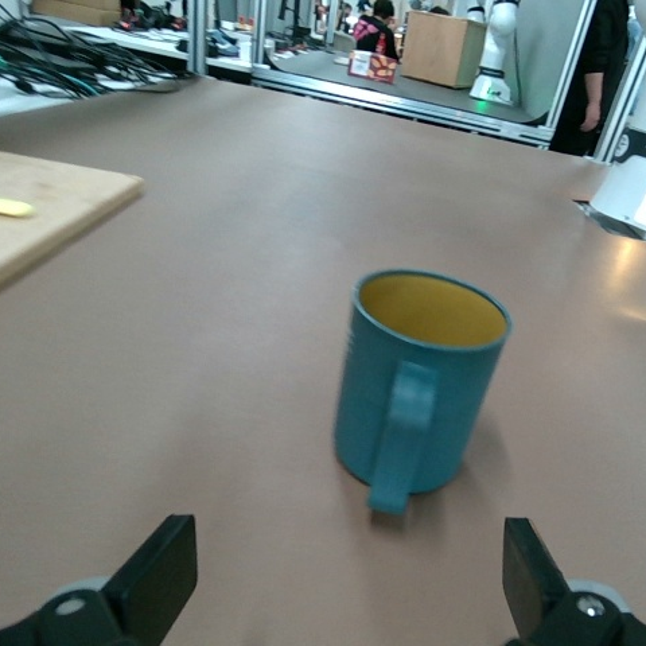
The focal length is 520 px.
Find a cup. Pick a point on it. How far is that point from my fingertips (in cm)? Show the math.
Where the fingertips would meet: at (352, 526), depth ≈ 16.4 cm
Cup: at (415, 431), depth ≈ 22.0 cm
Forward = object depth - fingertip depth = 22.0 - 16.4 = 5.6 cm
Right of the fingertips ≈ 2.3 cm
Down from the fingertips ≈ -1.9 cm
Distance = sqrt(forward^2 + right^2 + down^2) = sqrt(5.6^2 + 2.3^2 + (-1.9)^2) = 6.3 cm
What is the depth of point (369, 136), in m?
1.17
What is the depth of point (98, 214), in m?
0.49
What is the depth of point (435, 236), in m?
0.65
